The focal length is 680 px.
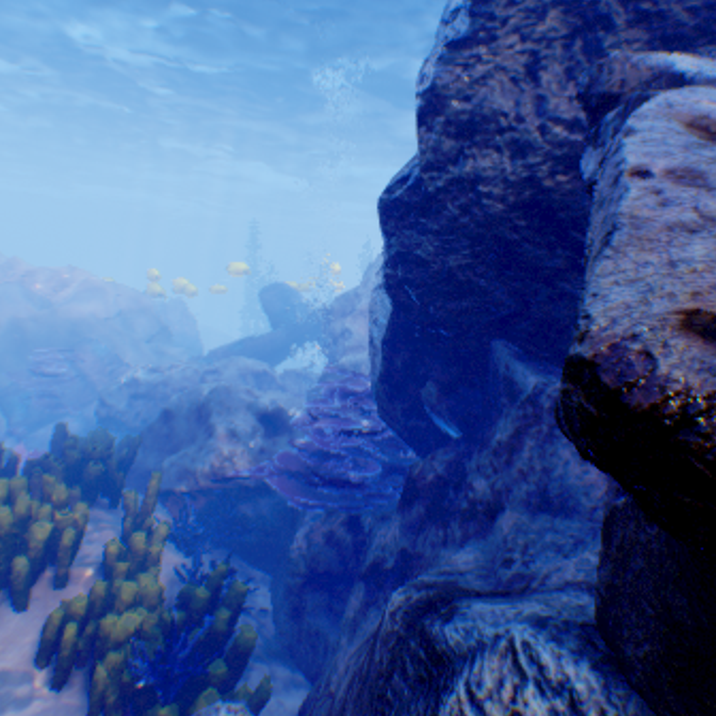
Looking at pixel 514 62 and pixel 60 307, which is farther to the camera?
pixel 60 307

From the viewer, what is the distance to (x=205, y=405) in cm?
921

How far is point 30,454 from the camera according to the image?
37.0 feet

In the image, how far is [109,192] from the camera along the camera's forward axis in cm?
6688

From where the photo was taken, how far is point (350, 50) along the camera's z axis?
879 inches

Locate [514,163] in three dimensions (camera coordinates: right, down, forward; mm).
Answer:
(994, -1243, 4153)

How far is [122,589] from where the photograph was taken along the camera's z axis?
18.0 feet

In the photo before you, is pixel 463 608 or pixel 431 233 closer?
pixel 463 608

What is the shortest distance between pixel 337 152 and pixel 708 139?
126 feet

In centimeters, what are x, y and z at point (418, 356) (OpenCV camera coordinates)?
(53, -4, 583)

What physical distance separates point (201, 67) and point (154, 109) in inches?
328

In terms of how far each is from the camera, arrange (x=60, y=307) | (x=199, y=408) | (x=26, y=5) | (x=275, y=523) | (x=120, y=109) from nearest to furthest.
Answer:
(x=275, y=523) → (x=199, y=408) → (x=60, y=307) → (x=26, y=5) → (x=120, y=109)

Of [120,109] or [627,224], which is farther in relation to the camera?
[120,109]

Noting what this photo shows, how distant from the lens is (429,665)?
2418 millimetres

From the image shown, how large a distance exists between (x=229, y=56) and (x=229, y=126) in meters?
11.0

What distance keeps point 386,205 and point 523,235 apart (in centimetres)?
104

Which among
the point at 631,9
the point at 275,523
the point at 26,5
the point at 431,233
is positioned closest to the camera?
the point at 631,9

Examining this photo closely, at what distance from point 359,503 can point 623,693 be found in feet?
17.2

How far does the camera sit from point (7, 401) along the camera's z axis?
16.5 metres

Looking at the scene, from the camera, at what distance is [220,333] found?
1661 inches

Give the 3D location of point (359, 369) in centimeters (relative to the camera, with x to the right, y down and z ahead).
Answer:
(4, 13, 1088)

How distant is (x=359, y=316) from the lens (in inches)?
525

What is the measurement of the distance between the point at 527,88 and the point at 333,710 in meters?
3.72
